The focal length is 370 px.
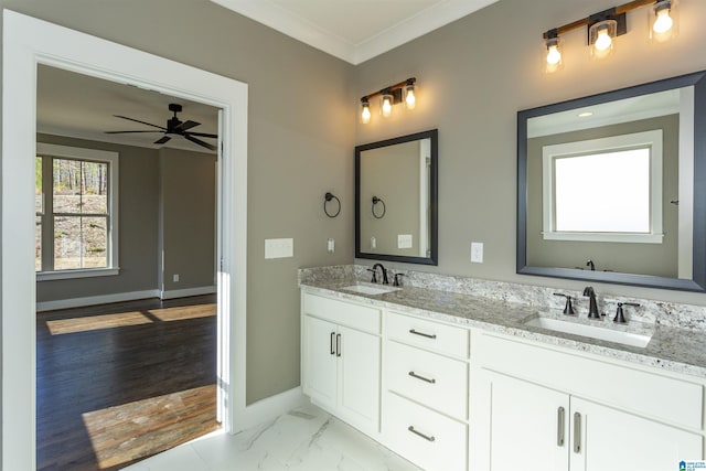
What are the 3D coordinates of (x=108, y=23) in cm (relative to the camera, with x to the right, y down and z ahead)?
(-122, -106, 183)

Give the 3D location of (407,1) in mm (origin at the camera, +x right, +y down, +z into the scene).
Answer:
(352, -1508, 2367)

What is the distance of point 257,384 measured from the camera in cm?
249

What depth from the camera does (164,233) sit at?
6.34m

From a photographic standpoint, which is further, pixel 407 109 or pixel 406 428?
pixel 407 109

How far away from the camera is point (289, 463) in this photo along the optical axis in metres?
2.04

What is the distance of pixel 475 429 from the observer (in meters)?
1.71

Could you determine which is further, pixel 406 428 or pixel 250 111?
pixel 250 111

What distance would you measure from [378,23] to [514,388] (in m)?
2.46

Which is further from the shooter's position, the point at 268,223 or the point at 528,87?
the point at 268,223

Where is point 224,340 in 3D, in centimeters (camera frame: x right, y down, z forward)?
(-83, 68, 238)

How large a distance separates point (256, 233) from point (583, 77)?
2.08m

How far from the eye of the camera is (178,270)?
651 cm

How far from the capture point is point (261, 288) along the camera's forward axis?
2514 millimetres

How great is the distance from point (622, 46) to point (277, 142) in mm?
2011

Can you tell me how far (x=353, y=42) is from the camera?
9.51 feet

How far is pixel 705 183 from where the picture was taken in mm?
1545

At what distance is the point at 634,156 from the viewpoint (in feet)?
5.64

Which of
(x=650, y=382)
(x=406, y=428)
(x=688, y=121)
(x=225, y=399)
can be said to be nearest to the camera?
(x=650, y=382)

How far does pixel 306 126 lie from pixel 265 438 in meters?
2.14

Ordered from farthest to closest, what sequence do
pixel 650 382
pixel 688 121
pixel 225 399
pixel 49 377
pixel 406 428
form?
pixel 49 377 → pixel 225 399 → pixel 406 428 → pixel 688 121 → pixel 650 382

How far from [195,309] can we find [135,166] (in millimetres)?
2717

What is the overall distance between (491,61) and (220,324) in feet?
7.82
